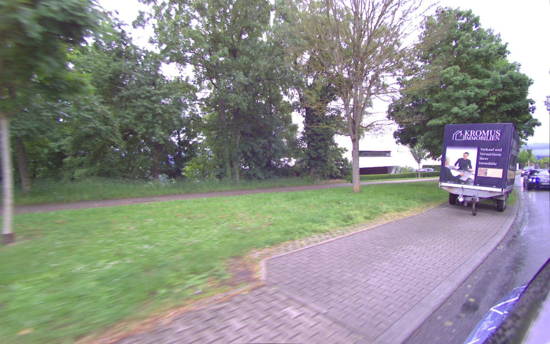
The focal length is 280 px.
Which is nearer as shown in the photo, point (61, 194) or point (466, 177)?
point (466, 177)

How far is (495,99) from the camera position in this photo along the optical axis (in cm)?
1569

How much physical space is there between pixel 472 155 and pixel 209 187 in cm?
1264

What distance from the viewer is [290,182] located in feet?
69.1

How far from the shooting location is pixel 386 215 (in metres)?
7.97

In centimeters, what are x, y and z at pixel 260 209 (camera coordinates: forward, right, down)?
(783, -30, 109)

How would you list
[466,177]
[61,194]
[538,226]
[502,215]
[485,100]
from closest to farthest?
[538,226]
[502,215]
[466,177]
[61,194]
[485,100]

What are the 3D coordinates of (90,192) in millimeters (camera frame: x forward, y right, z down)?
(12521, -7977, 997)

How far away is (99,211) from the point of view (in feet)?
27.2

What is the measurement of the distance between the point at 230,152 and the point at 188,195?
18.7 feet

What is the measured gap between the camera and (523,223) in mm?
7981

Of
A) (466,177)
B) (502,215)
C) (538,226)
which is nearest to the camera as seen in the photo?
(538,226)

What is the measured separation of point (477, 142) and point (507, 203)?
4.28 meters

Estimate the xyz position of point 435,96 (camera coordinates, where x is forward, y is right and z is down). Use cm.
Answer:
(1724, 995, -419)

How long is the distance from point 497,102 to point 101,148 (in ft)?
79.5

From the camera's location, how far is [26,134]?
1021 cm

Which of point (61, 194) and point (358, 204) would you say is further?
point (61, 194)

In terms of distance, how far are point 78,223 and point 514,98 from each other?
21.0m

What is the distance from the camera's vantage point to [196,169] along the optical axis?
4257 centimetres

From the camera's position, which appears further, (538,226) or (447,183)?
(447,183)

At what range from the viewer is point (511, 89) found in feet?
51.6

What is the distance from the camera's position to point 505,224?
7647 millimetres

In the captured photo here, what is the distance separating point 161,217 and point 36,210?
557 cm
